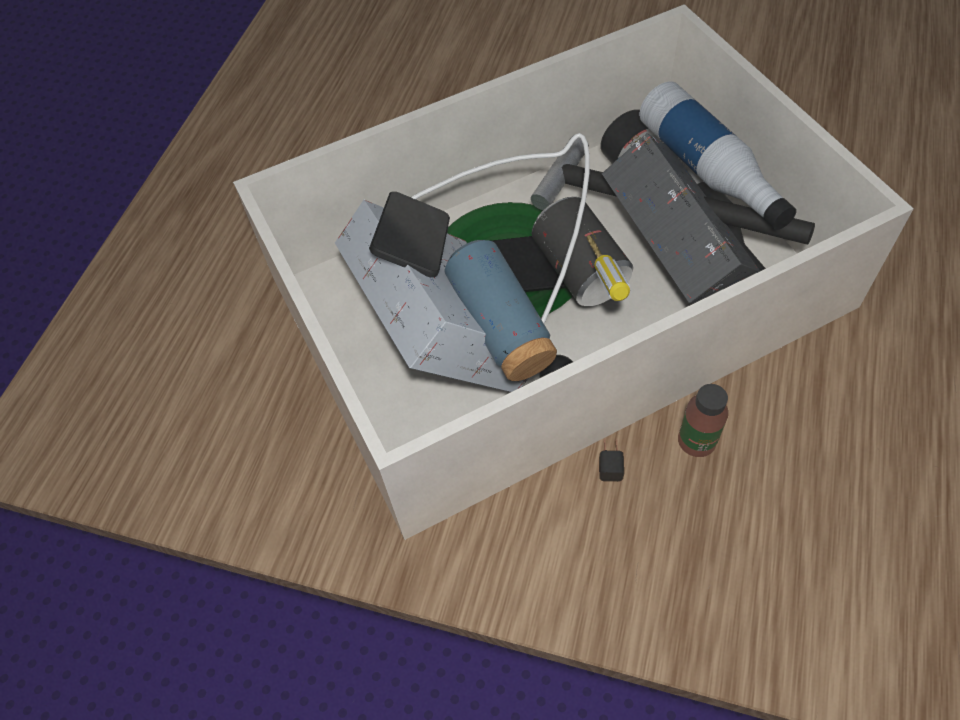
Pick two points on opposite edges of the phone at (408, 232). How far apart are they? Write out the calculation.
Actual size ≈ 7.1 cm
Opposite edges: (379, 221), (443, 246)
Size in pixels = √((443 - 379)² + (246 - 221)²) = 69 px
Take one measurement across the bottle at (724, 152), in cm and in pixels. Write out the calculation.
Actual size ≈ 5.7 cm
Opposite edges: (701, 177), (738, 138)
Size in pixels = √((738 - 701)² + (177 - 138)²) = 54 px
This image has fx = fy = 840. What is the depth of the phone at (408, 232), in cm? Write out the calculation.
Depth = focal length × actual size / size in pixels = 840 × 7.1 / 69 = 86.4 cm
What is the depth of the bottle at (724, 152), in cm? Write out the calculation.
Depth = focal length × actual size / size in pixels = 840 × 5.7 / 54 = 88.7 cm
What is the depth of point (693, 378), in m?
0.922
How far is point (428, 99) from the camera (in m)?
1.243
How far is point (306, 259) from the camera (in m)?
1.063
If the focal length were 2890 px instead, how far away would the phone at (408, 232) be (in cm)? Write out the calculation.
Depth = focal length × actual size / size in pixels = 2890 × 7.1 / 69 = 297.4 cm
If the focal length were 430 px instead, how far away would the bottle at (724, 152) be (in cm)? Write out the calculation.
Depth = focal length × actual size / size in pixels = 430 × 5.7 / 54 = 45.4 cm
